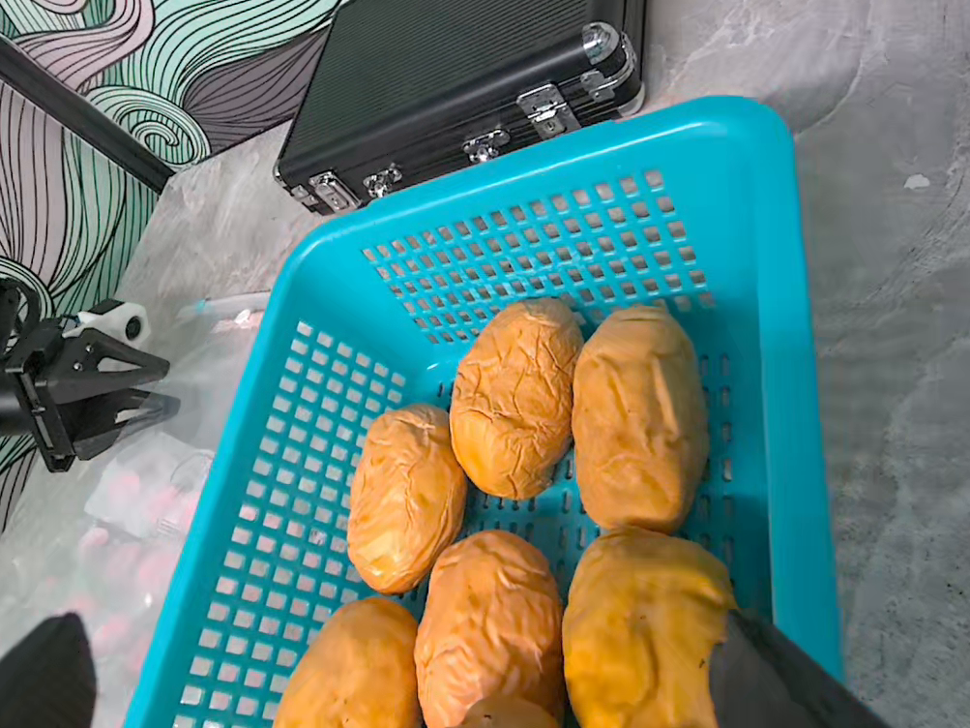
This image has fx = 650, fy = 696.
tool-frame move to the teal basket at (x=568, y=160) (inches; use signs: + is right and down and forward) = [2.7, -0.3, 8.4]
vertical end effector jog to the black case at (x=471, y=41) in wrist frame (inches; positive means down) = -1.1
the black case at (x=471, y=41) offset left or right of the jaws (inches; use signs: + is right) = 1.7
end effector approach distance the black case at (x=471, y=41) (inches) = 16.4
